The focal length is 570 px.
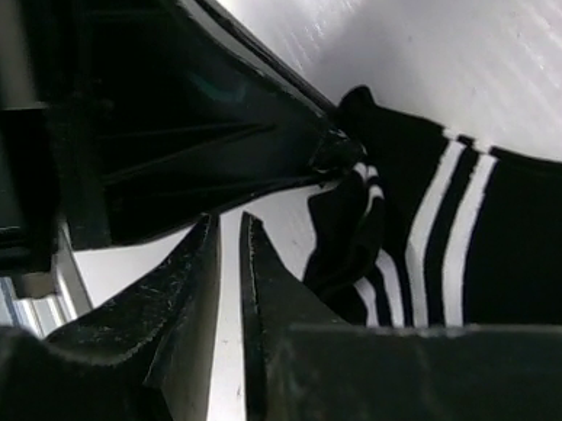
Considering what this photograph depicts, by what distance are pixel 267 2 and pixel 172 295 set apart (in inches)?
5.37

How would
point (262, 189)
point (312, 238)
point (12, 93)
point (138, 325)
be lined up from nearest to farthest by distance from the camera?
point (138, 325)
point (12, 93)
point (262, 189)
point (312, 238)

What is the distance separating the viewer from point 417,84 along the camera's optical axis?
0.549 ft

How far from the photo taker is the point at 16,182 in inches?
4.49

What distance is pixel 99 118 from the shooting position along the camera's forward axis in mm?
127

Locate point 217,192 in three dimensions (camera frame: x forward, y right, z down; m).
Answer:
(0.160, -0.018, -0.005)

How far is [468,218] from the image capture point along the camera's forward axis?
162mm

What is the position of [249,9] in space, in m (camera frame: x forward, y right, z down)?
(0.205, -0.012, -0.074)

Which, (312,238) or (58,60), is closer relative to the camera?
(58,60)

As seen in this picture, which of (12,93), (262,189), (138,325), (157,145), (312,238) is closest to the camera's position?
(138,325)

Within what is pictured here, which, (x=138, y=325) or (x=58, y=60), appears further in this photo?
(x=58, y=60)

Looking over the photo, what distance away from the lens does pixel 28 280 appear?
123mm

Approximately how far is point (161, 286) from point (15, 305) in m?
0.297

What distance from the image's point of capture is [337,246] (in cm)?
18.7

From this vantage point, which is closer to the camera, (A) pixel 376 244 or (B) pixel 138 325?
(B) pixel 138 325

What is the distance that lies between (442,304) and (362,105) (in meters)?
0.063

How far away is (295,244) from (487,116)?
0.080 metres

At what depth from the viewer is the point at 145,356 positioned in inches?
2.93

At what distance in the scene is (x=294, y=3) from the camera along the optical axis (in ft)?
0.629

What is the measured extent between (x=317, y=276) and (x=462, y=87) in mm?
76

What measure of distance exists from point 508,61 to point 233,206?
0.275ft

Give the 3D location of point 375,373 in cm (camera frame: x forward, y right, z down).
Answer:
(3.4, 0.5, 0.9)

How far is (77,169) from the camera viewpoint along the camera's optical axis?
0.124m
